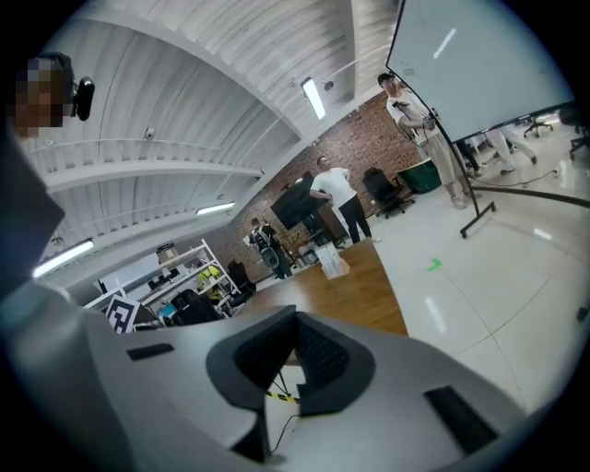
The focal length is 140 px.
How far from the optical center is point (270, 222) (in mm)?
3928

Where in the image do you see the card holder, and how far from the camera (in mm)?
(334, 259), 526 mm

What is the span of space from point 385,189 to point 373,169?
0.530 metres

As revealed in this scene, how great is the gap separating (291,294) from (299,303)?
136 millimetres

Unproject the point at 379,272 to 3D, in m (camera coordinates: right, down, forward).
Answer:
(0.258, 0.117, 0.382)

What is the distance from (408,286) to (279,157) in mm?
3707

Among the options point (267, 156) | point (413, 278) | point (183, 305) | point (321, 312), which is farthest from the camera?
point (267, 156)

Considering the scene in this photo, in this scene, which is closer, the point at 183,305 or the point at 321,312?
the point at 321,312

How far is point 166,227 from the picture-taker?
253.7 centimetres

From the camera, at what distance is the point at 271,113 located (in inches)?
77.42

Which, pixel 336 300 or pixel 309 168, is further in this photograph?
pixel 309 168

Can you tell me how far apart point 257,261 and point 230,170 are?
2930 millimetres

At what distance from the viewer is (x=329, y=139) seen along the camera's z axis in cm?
286.6

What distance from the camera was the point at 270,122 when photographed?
215.3 cm

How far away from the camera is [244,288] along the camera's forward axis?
2548 mm

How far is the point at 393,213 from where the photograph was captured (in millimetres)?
2499

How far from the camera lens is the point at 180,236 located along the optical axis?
9.104 ft

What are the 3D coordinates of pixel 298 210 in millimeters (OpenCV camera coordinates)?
(58, -478, 2777)
